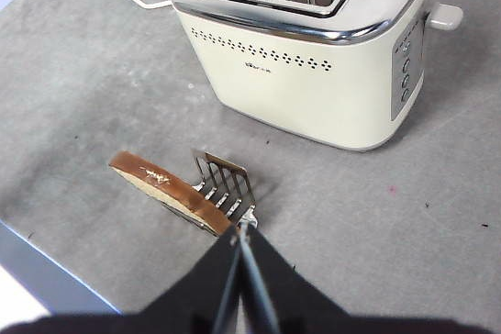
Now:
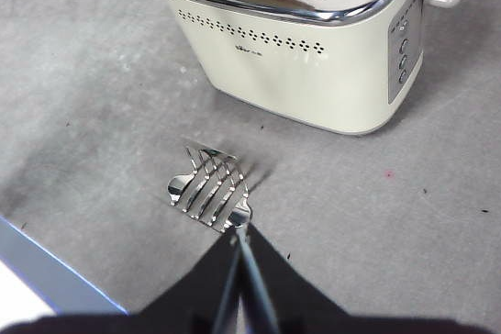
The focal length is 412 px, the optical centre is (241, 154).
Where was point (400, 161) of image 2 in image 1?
[402, 177]
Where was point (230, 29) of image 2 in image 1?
[241, 47]
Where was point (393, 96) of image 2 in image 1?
[395, 114]
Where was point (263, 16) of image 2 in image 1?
[273, 35]
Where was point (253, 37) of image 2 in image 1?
[263, 54]
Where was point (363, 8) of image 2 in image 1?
[369, 29]
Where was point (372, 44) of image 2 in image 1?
[377, 63]
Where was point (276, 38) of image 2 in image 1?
[285, 56]
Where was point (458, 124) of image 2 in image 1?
[458, 141]
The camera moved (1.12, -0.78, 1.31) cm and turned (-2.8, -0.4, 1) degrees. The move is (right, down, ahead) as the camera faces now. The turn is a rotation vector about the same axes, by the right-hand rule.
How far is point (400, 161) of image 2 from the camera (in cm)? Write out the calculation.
Same point in image 1: (402, 177)
Lens distortion: small
With the camera's turn undone = (402, 177) rotated by (2.8, 0.4, -1) degrees = (405, 154)
Parallax in y = 154 - 161 = -7 px, too small to triangulate
Depth: about 43.1 cm
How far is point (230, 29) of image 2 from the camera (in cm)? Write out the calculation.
Same point in image 1: (241, 47)
Lens distortion: small
With the camera's turn undone = (241, 47) rotated by (2.8, 0.4, -1) degrees = (242, 25)
Parallax in x = 242 - 230 = 12 px
Pixels from centre = 242 - 241 = 1 px
Depth = (focal length * move right - pixels from centre * move ahead) / parallax = (412 * 1.12 - 1 * 1.31) / 12 = (461.44 - 1.31) / 12 = 460.13 / 12 = 38.3 cm
